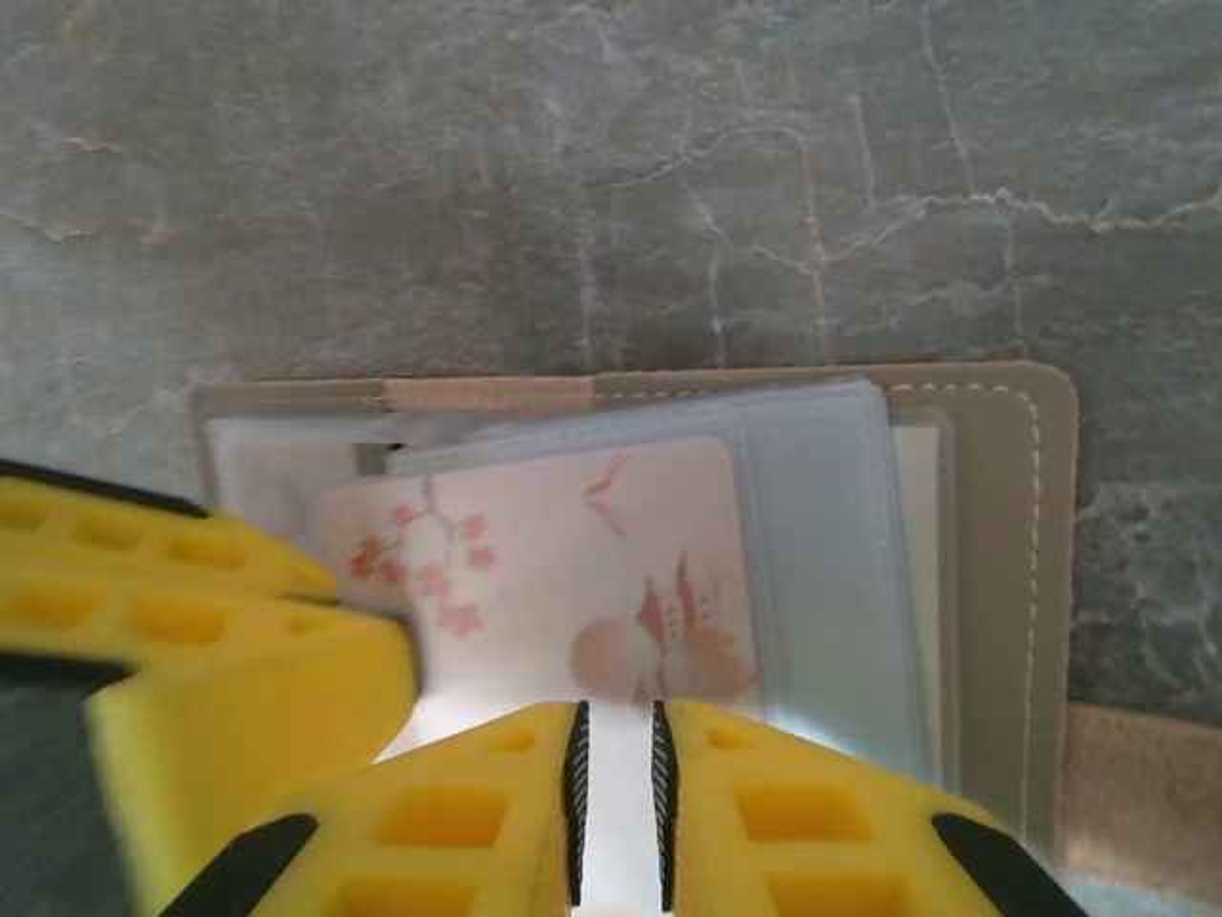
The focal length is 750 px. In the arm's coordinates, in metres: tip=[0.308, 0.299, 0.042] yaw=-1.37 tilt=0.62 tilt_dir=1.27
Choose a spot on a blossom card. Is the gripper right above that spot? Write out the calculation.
Blossom card: at (556, 575)
Where the gripper would land: (660, 699)
Error right in the picture ≈ -0.012 m
Error up in the picture ≈ 0.017 m
Picture right, in the arm's axes = (cos(yaw), sin(yaw)) = (cos(-1.37), sin(-1.37)) = (0.199, -0.980)
Picture up, in the arm's axes = (-sin(yaw), cos(yaw)) = (0.980, 0.199)
Move = error right × picture right + error up × picture up = -0.012 × (0.199, -0.980) + 0.017 × (0.980, 0.199) = (0.014, 0.015) m
New position = tip + move = (0.308, 0.299) + (0.014, 0.015) = (0.322, 0.314) m
Length of the move = √(0.014² + 0.015²) = 0.021 m
Lined up (within 0.02 m)? 0.021 ≥ 0.02, so no
